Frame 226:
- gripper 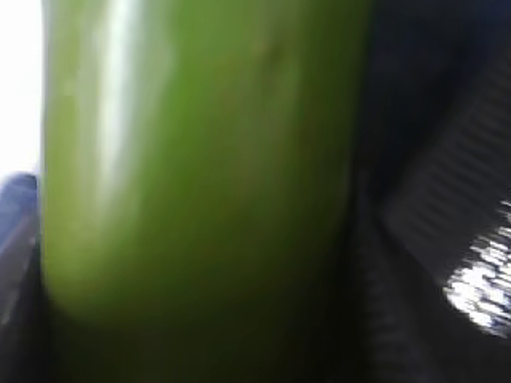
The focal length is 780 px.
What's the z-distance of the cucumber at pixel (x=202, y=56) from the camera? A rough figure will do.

0.09 meters.

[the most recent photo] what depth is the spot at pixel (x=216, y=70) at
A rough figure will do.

0.09 meters.

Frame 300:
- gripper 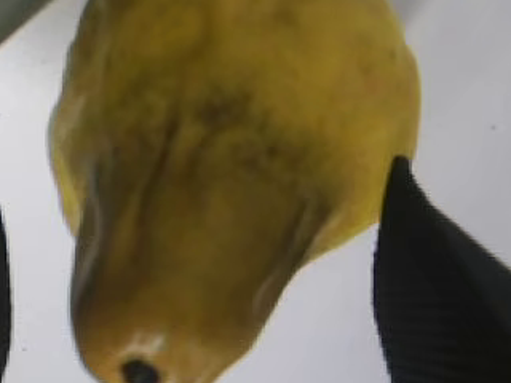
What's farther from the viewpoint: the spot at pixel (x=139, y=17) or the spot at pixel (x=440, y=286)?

The spot at pixel (x=139, y=17).

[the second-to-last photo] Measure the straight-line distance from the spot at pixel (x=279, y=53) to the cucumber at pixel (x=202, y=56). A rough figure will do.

0.01 meters.

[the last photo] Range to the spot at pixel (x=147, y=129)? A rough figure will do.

0.12 meters.

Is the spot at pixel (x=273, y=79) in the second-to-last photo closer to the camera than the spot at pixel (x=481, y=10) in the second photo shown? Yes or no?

Yes.

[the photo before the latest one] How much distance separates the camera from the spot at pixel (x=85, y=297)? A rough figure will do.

0.10 meters.

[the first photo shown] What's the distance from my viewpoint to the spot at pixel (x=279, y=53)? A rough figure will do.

0.09 meters.

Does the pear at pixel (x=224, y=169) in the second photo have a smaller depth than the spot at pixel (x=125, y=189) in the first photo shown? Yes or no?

No.

